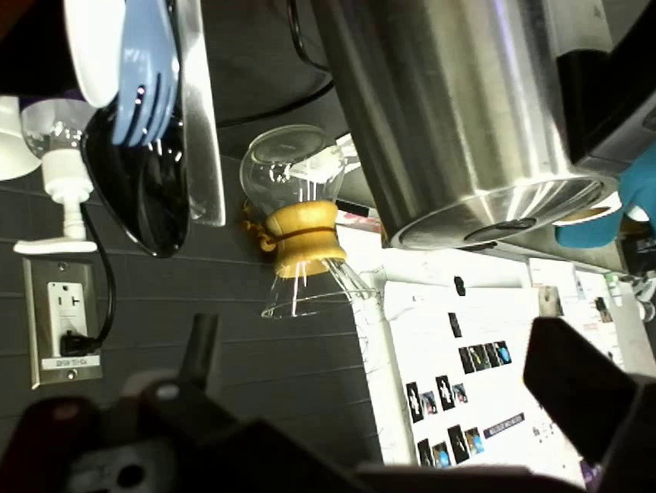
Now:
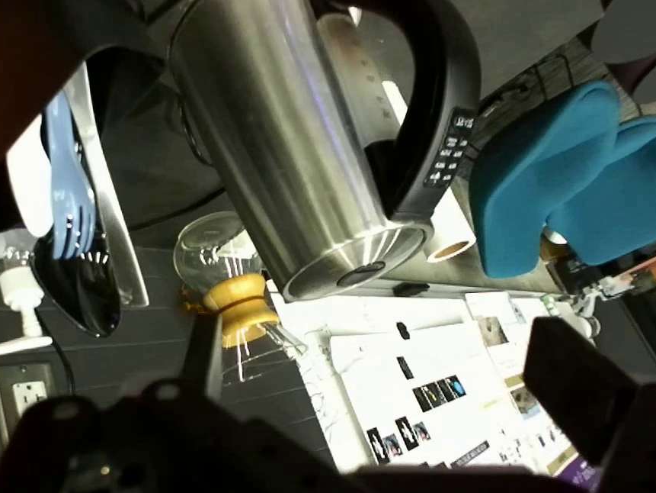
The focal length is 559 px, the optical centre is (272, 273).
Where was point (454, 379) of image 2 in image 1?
[502, 345]
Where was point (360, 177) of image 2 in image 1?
[541, 99]
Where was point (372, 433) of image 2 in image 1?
[410, 387]
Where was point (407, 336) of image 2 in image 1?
[462, 293]
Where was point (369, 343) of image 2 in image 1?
[424, 293]
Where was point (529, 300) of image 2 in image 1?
[593, 275]
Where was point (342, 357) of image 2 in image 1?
[394, 304]
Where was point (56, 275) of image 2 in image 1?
[112, 165]
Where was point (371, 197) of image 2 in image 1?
[555, 131]
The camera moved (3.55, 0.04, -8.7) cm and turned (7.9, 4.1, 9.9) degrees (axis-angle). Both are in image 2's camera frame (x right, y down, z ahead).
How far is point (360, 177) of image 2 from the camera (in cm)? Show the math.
Match in image 1: (541, 99)
Lens distortion: small
Without the rotation = (541, 99) rotated by (-7.9, -4.1, -9.9) degrees = (460, 147)
Shift in x = 460 - 360 = 100 px
Pixels from centre = 460 - 272 = 188 px
Depth = (focal length · move right - pixels from centre · move ahead) / shift = (559 · 3.55 - 188 · (-8.7)) / 100 = (1984.45 - (-1635.6)) / 100 = 3620.05 / 100 = 36.2 cm
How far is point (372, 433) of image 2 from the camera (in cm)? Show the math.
Match in image 1: (410, 387)
Lens distortion: small
Without the rotation = (410, 387) rotated by (-7.9, -4.1, -9.9) degrees = (397, 444)
Shift in x = 397 - 372 = 25 px
Pixels from centre = 397 - 272 = 125 px
Depth = (focal length · move right - pixels from centre · move ahead) / shift = (559 · 3.55 - 125 · (-8.7)) / 25 = (1984.45 - (-1087.5)) / 25 = 3071.95 / 25 = 122.9 cm
